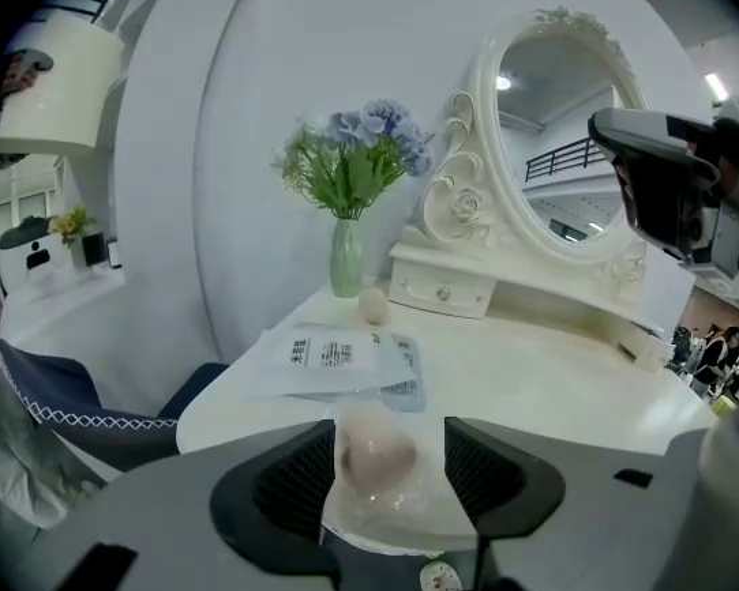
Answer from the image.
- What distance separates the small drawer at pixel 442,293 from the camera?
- around 12.2 in
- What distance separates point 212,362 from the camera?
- around 25.8 in
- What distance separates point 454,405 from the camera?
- around 6.1 in
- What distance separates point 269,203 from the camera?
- around 18.3 in
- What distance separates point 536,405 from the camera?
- around 6.1 in
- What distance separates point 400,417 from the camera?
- around 5.4 in
